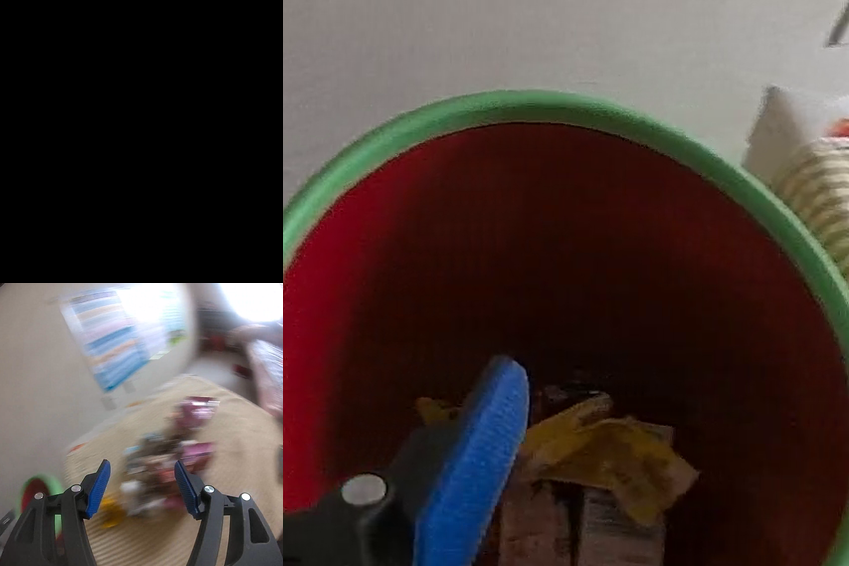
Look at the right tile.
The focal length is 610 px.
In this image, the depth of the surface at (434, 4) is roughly 14.8 inches.
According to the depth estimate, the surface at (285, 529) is 3.1 inches from the camera.
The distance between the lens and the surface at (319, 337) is 10.2 inches.
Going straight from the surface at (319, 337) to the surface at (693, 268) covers 7.1 inches.
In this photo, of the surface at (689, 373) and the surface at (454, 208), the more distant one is the surface at (689, 373).
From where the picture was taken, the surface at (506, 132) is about 10.5 inches away.
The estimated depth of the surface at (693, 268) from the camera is 11.7 inches.
